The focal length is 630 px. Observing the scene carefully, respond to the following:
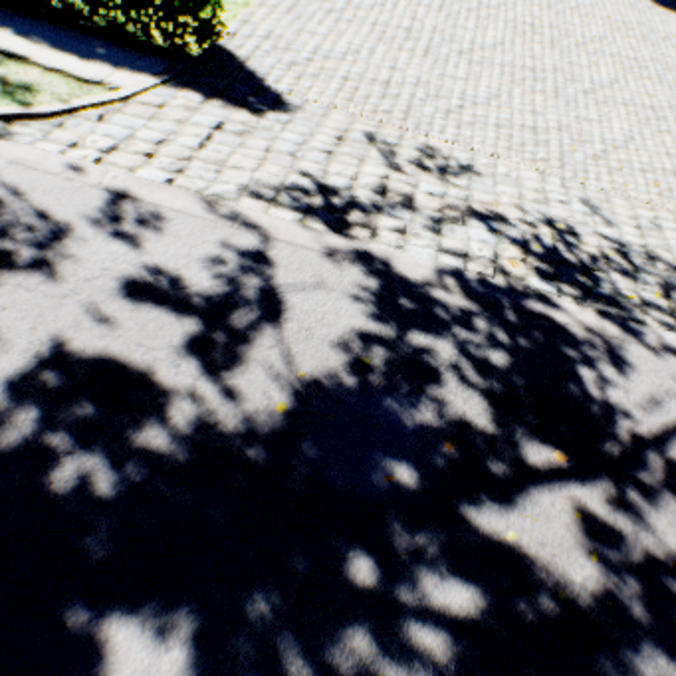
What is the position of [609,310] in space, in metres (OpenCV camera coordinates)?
(2.98, -0.31, 6.57)

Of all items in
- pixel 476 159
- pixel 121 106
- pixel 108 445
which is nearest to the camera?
pixel 108 445

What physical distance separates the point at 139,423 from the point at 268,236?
2.47m

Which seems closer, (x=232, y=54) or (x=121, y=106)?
(x=121, y=106)

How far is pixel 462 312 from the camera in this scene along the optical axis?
6.11m

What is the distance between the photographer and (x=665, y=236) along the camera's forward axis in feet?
26.4

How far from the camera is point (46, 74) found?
7823 millimetres

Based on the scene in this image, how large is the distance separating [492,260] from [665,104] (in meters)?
7.85

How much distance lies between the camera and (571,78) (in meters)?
11.5

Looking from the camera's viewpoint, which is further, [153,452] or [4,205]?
[4,205]

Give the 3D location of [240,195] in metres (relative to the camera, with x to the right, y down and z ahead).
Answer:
(-0.99, -1.54, 6.87)

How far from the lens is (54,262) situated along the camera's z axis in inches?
222

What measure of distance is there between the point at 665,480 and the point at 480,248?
10.3 feet

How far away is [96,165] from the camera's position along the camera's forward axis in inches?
267

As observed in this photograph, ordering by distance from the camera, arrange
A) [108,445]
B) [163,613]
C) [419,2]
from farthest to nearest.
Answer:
[419,2] → [108,445] → [163,613]

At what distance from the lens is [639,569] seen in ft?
14.4

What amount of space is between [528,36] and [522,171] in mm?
5739

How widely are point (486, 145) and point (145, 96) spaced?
4.67 metres

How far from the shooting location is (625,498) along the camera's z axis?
480 centimetres

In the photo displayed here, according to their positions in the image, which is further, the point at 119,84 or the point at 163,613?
the point at 119,84

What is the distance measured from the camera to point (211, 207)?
6623mm

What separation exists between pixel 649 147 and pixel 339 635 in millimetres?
9677

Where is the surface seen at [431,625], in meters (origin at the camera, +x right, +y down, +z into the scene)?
(0.59, 1.70, 3.93)
